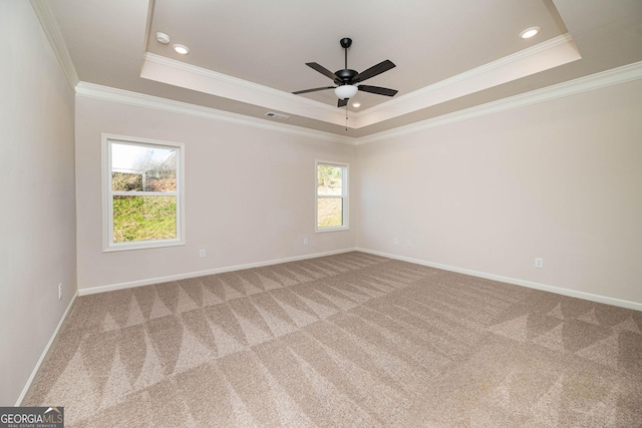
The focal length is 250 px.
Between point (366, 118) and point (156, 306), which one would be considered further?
point (366, 118)

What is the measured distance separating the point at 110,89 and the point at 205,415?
405 cm

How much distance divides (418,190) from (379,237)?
1.38m

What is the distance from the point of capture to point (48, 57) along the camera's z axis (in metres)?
2.25

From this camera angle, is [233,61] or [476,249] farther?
[476,249]

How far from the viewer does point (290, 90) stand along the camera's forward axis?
4.18 meters

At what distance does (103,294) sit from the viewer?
132 inches

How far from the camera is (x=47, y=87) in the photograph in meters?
2.21

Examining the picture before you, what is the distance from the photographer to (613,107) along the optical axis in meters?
3.02

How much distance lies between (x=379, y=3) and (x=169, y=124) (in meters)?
3.28

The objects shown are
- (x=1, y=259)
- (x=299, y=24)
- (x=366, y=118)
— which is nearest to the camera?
(x=1, y=259)

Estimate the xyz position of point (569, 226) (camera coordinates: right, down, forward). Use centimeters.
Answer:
(326, 16, 334)

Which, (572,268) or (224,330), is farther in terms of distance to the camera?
(572,268)

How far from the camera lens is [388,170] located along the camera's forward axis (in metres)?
5.54

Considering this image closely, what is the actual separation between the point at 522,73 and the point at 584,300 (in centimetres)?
293

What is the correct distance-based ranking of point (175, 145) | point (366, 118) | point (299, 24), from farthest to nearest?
1. point (366, 118)
2. point (175, 145)
3. point (299, 24)

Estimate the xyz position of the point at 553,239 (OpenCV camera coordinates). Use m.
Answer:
(3.16, 0.34, 3.47)

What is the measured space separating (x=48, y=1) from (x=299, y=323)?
3.36 m

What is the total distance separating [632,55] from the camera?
105 inches

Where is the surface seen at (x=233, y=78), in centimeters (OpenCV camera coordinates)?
(-129, -199, 375)

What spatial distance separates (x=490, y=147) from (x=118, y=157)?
218 inches

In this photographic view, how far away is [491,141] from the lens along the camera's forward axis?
4.01 metres

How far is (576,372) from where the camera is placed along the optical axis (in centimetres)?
187
